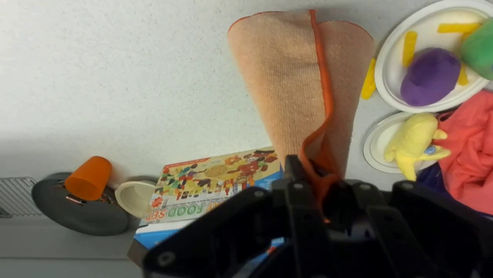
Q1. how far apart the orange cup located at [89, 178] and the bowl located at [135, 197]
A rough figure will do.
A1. 14 centimetres

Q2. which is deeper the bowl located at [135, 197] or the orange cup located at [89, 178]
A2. The bowl

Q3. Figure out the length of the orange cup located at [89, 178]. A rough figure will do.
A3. 10 centimetres

